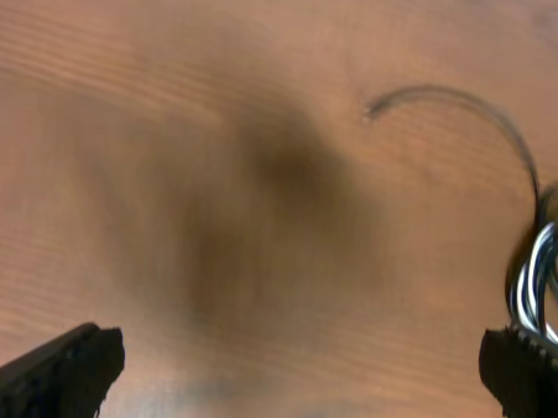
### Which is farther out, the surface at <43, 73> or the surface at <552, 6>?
surface at <552, 6>

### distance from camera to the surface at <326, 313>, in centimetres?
29.7

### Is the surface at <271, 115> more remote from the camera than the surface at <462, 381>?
Yes.

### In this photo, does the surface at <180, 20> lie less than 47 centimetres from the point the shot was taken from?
Yes.

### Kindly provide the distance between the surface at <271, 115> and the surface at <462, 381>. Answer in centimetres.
26.0

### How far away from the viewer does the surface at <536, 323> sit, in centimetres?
31.0

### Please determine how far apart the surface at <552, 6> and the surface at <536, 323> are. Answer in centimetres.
38.2

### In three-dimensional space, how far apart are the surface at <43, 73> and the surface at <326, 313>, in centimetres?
28.8

